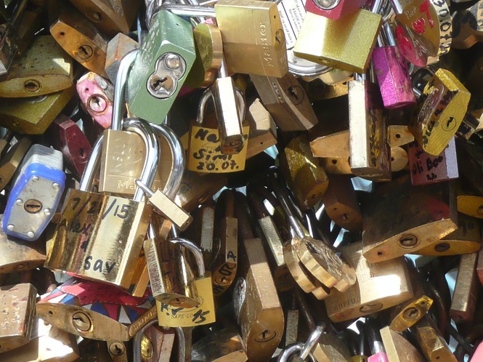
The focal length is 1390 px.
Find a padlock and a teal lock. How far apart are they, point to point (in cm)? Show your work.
Padlock: pixel (104, 227), depth ≈ 63.3 cm
Teal lock: pixel (160, 67), depth ≈ 62.0 cm
Offset across the image ≈ 7.5 cm
Depth offset = 63.3 - 62.0 = 1.3 cm
Distance = √(offset across the image² + depth offset²) = √(7.5² + 1.3²) = 7.6 cm
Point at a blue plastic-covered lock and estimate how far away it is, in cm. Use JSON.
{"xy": [35, 193], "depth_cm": 67.9}
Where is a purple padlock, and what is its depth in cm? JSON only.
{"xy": [392, 72], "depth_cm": 62.1}
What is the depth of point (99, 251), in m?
0.632
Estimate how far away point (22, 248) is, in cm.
69.8
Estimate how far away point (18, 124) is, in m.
0.712
